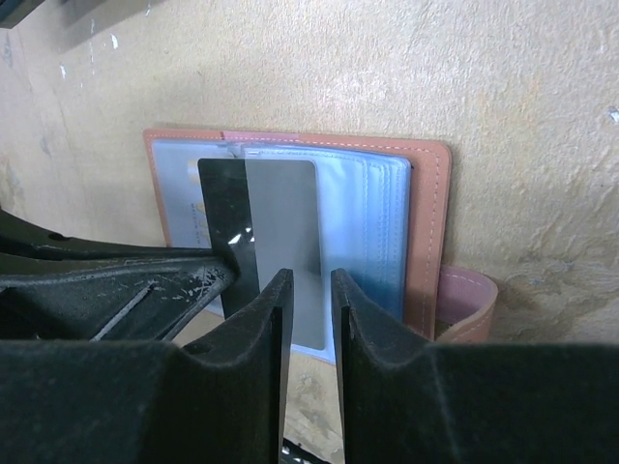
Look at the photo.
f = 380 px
I need the actual distance from the point at <513, 141> to the point at <388, 102>, not the on-screen one. Report lengths in centimeters.
4.0 cm
The point at <422, 106> — depth in centimeters?
11.6 cm
I'm wondering how far the point at <135, 216> is from the point at <260, 338>. Report lengths in centimeters.
20.0 cm
I want to know how far the point at <388, 102> is from the camera. Report lengths in centimeters.
12.3 cm
Say which is nearer to the lens: the point at <260, 338> or the point at <511, 411>.
the point at <511, 411>
From the camera, how far is the point at <156, 426> in centimeters?
3.2 cm
